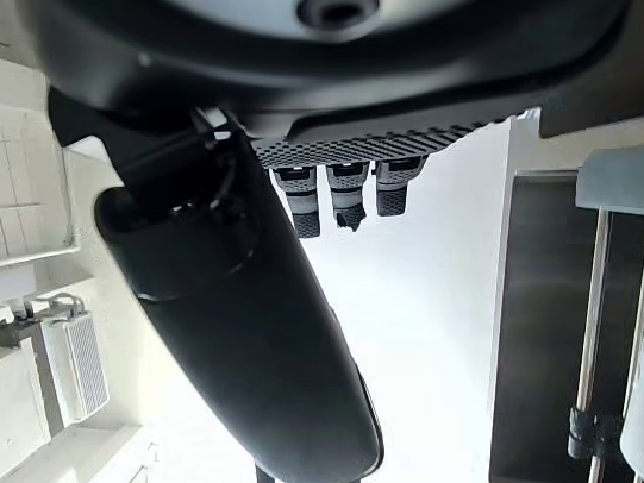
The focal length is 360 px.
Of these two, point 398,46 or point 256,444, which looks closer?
point 398,46

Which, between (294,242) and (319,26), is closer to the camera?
(319,26)

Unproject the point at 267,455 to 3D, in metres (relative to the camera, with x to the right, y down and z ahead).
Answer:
(-0.012, 0.047, 0.077)

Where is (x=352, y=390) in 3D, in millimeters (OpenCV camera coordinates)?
(6, 32, 76)

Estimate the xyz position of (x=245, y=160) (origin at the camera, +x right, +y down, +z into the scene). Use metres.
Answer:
(-0.013, -0.014, 0.060)

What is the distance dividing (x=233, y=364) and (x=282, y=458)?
0.028 metres

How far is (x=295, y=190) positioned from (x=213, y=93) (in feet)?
0.363

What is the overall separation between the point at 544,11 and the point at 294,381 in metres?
0.068

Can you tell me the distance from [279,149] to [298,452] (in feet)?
0.233

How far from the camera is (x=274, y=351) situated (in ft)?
0.217

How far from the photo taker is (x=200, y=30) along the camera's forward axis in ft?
0.140

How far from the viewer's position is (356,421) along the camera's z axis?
0.257 feet

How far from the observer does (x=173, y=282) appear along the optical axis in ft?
0.194

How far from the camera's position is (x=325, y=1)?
42 millimetres

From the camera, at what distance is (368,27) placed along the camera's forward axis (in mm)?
45

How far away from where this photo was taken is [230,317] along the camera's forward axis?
0.206ft

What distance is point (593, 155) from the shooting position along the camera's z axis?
0.771ft

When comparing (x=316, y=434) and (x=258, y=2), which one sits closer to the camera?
(x=258, y=2)

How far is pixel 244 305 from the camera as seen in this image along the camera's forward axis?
0.205ft
